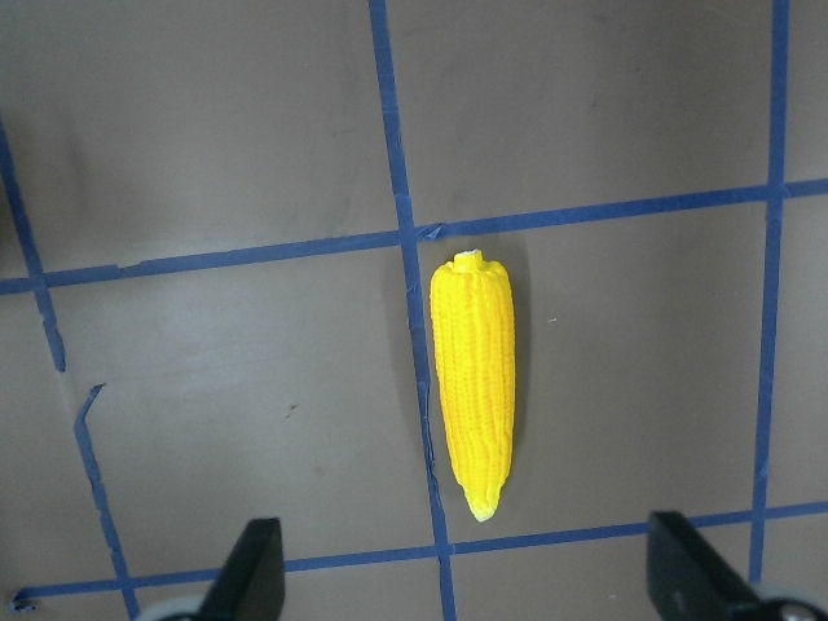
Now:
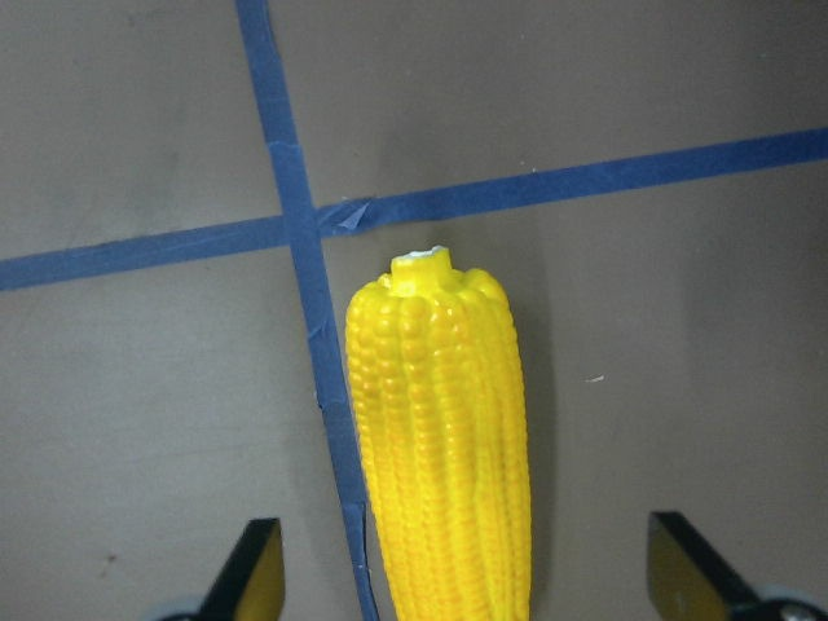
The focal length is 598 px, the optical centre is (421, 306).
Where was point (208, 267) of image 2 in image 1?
[360, 254]
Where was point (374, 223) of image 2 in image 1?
[444, 235]
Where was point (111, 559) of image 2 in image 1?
[293, 408]
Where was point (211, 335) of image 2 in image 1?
[358, 289]
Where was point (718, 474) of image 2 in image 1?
[617, 374]
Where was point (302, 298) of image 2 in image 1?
[405, 271]
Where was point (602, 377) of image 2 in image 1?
[556, 318]
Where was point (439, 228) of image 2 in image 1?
[476, 239]
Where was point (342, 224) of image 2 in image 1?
[428, 235]
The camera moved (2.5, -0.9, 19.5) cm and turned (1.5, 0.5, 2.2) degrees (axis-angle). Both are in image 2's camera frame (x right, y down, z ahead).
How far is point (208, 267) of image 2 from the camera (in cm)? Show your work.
Same point in image 1: (360, 254)
Lens distortion: small
Without the rotation = (360, 254) rotated by (-1.5, -0.5, -2.2) degrees = (353, 272)
Parallax in x = 353 − 208 = 145 px
Pixels from centre = 353 − 421 = -68 px
Depth = (focal length × move right − pixels from centre × move ahead) ÷ parallax = (598 × 2.5 − (-68) × 19.5) ÷ 145 = (1495 − (-1326)) ÷ 145 = 2821 ÷ 145 = 19.5 cm
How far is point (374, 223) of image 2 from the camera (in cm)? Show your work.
Same point in image 1: (444, 235)
Lens distortion: small
Without the rotation = (444, 235) rotated by (-1.5, -0.5, -2.2) degrees = (436, 250)
Parallax in x = 436 − 374 = 62 px
Pixels from centre = 436 − 421 = 15 px
Depth = (focal length × move right − pixels from centre × move ahead) ÷ parallax = (598 × 2.5 − 15 × 19.5) ÷ 62 = (1495 − 292.5) ÷ 62 = 1202.5 ÷ 62 = 19.4 cm
